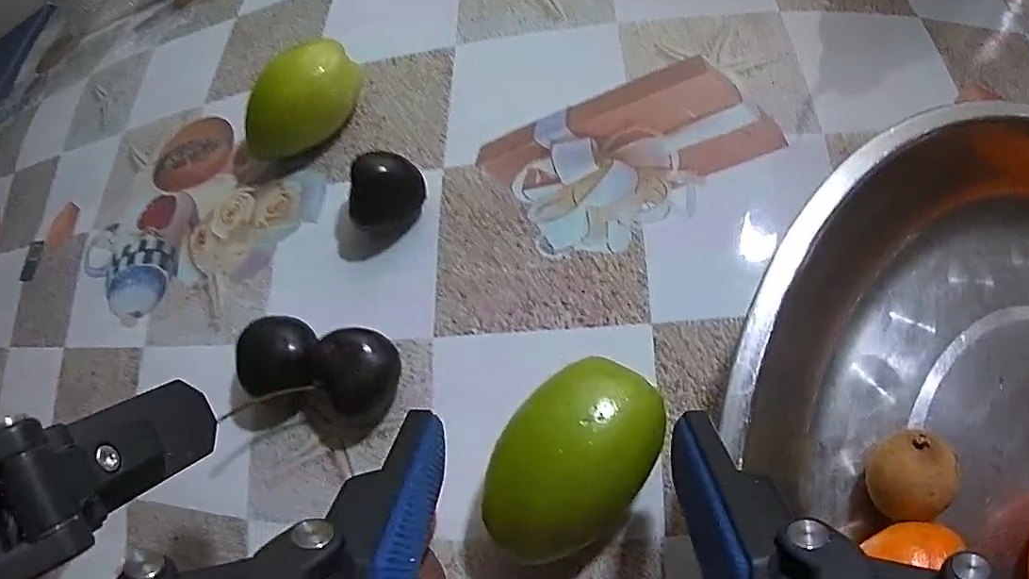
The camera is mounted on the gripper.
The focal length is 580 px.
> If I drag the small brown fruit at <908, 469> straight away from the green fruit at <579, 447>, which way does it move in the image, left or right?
right
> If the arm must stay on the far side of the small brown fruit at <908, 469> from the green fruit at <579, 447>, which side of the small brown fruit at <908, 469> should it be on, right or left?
right
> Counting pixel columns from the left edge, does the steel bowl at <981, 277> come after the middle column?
yes
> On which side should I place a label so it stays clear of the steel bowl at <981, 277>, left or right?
left
